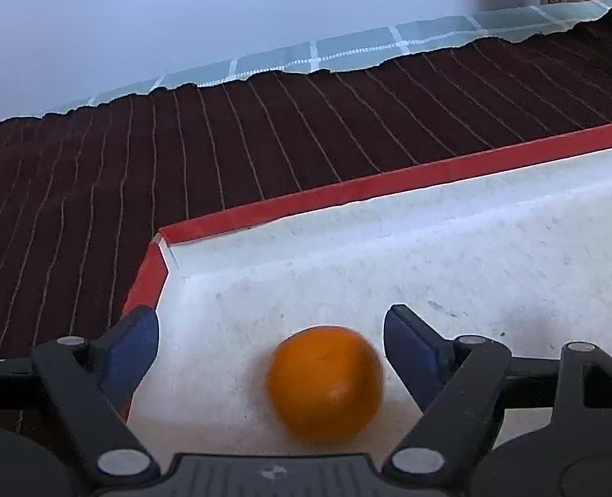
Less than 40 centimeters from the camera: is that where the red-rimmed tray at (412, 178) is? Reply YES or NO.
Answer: YES
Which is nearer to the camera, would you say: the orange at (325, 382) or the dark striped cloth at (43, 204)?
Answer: orange
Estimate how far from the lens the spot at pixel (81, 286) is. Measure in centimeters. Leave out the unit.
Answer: 27.7
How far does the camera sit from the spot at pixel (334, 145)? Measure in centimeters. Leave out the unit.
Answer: 33.8
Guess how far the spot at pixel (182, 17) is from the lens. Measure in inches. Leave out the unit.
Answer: 29.0
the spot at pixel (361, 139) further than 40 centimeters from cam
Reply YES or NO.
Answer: NO
